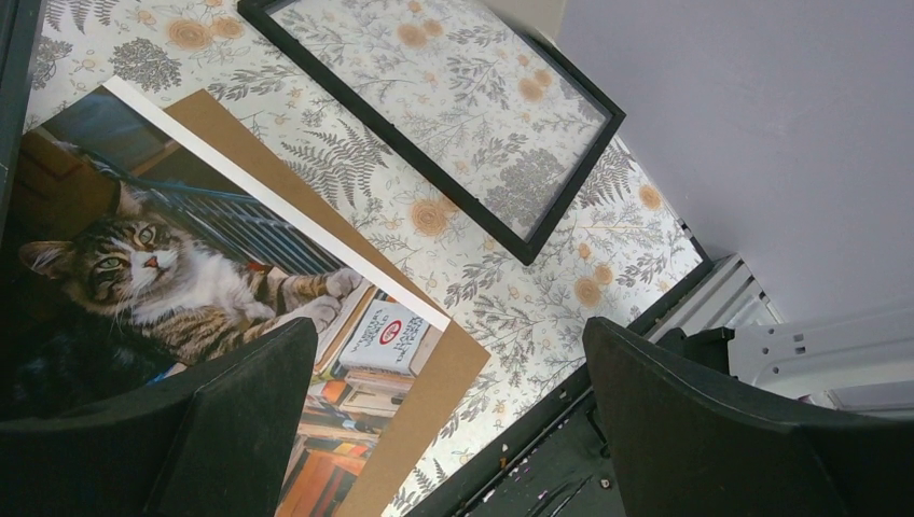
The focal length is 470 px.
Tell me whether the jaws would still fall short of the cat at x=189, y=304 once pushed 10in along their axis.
No.
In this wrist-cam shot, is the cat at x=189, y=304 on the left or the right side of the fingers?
Left.
